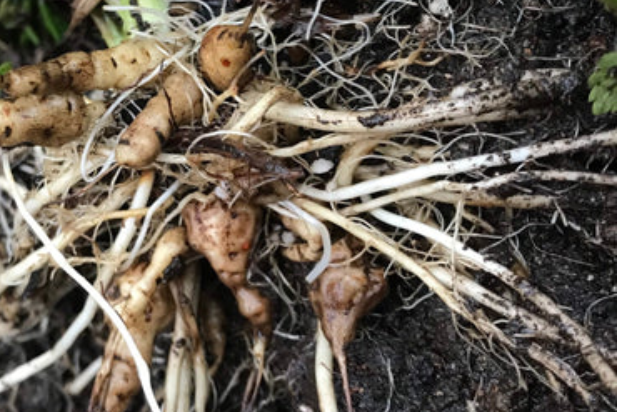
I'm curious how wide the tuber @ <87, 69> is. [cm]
0.8cm.
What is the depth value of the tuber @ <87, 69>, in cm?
25.8cm.
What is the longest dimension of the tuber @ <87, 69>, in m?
0.034m.
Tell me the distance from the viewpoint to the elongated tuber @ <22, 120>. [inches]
10.0in.
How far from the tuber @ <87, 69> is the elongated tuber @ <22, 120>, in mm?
17mm.
